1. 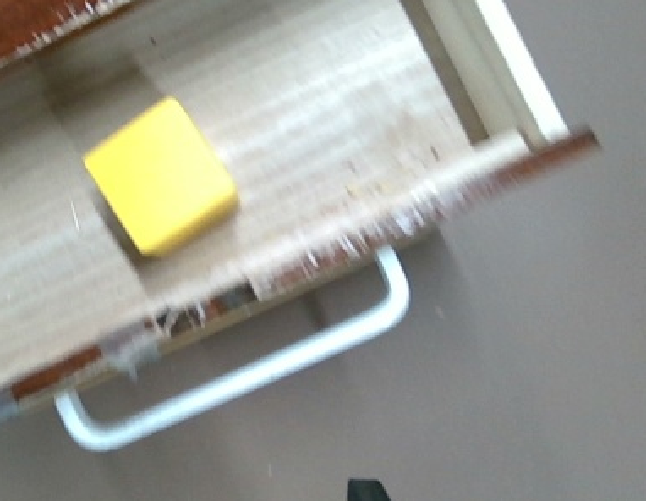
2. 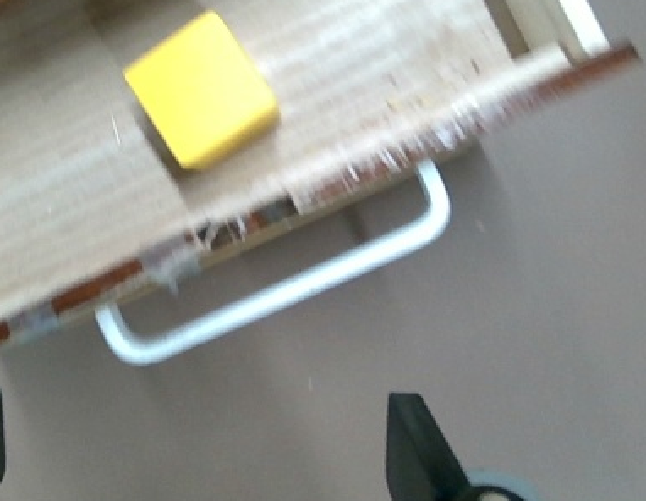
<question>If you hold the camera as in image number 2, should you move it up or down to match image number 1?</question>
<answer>Up</answer>
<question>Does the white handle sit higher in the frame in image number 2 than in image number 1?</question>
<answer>Yes</answer>
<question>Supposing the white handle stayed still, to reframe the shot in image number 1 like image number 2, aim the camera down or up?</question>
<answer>Down</answer>
